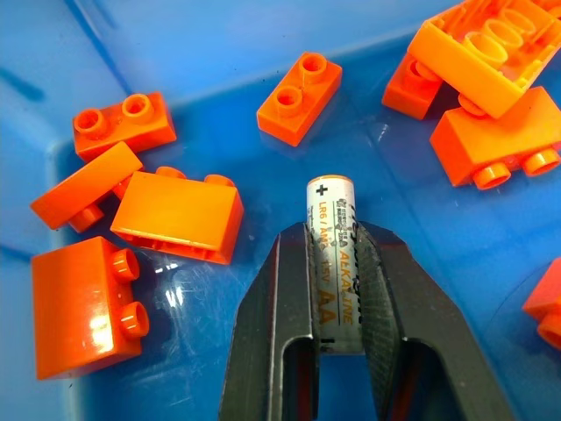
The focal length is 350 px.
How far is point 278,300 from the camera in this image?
66 mm

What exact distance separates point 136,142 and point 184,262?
0.049m

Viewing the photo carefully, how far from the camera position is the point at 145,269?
11.5 centimetres

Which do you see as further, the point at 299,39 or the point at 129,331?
the point at 299,39

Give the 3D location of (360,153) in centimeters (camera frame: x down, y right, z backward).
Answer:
(-2.1, 3.2, -13.0)

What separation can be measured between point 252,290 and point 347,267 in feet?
0.100

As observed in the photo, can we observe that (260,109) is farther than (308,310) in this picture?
Yes

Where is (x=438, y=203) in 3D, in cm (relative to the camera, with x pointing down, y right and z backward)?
(-0.2, 5.7, -12.0)

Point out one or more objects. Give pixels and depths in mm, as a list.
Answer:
- orange blocks (180, 216): 105 mm
- battery (336, 254): 92 mm

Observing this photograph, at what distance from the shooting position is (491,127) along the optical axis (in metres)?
0.112

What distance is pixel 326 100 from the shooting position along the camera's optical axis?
13.6 cm

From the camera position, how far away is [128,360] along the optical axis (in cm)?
10.4

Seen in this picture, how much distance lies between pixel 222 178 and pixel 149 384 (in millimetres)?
67

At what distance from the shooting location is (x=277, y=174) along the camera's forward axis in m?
0.128

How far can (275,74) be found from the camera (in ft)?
0.476

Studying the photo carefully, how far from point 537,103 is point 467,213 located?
43 mm

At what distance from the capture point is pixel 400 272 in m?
0.070

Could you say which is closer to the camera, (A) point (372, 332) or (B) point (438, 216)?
(A) point (372, 332)
